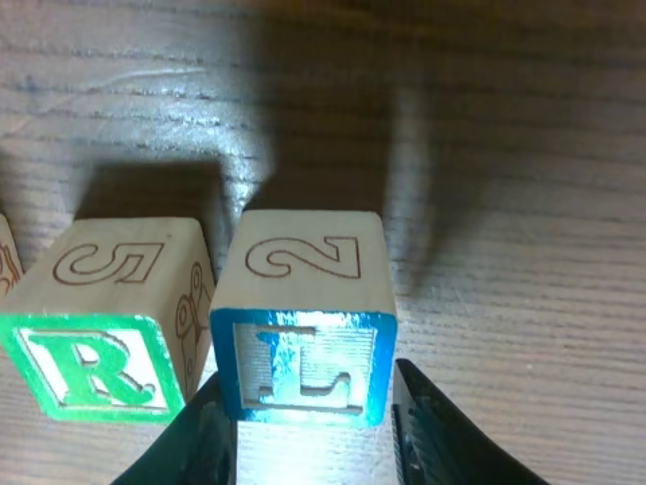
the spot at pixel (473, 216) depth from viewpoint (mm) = 92
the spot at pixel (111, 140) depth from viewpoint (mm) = 84
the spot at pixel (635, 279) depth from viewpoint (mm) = 101
